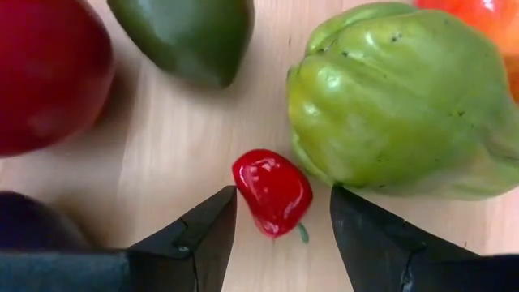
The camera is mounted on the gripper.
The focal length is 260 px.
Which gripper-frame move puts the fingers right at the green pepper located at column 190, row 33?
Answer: 3.4 cm to the left; 6.2 cm up; 0.1 cm back
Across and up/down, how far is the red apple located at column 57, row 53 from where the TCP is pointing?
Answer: 7.2 cm to the left; 5.6 cm up
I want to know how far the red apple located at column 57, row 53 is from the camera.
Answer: 7.9 cm
